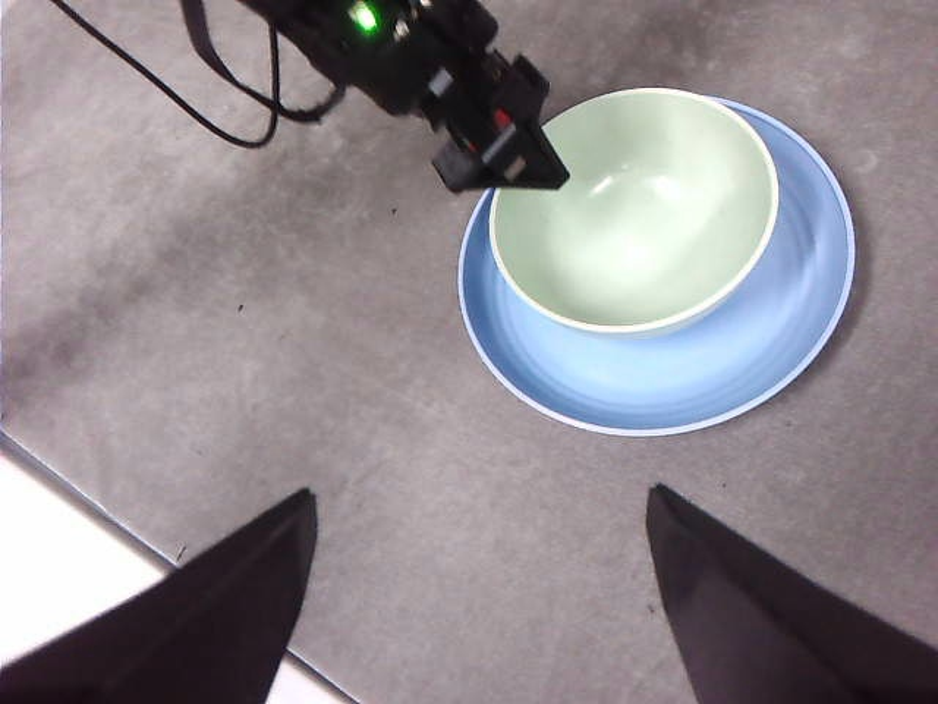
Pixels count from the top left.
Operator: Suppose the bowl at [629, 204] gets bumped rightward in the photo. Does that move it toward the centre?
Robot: no
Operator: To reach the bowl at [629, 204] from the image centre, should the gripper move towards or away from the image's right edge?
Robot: towards
